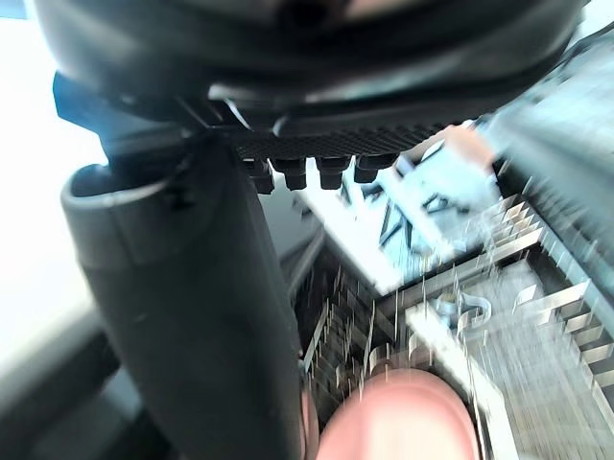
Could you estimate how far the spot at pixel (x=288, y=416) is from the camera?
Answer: about 7.3 cm
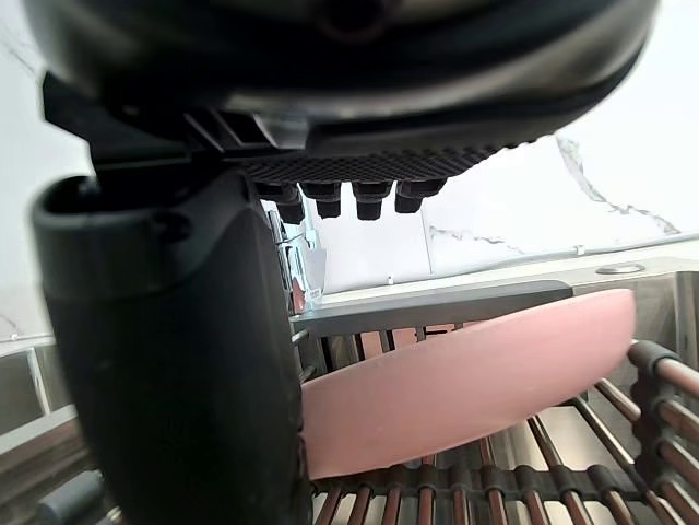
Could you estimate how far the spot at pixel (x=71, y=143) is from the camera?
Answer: about 51.7 cm
